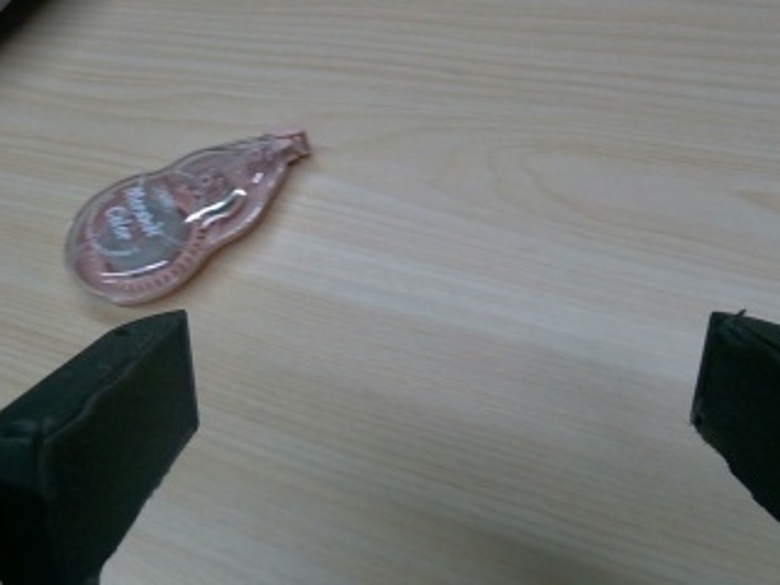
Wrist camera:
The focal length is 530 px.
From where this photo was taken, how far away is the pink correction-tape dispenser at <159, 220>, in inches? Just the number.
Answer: 6.9
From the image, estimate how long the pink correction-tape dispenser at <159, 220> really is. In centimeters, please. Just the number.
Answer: 7.6
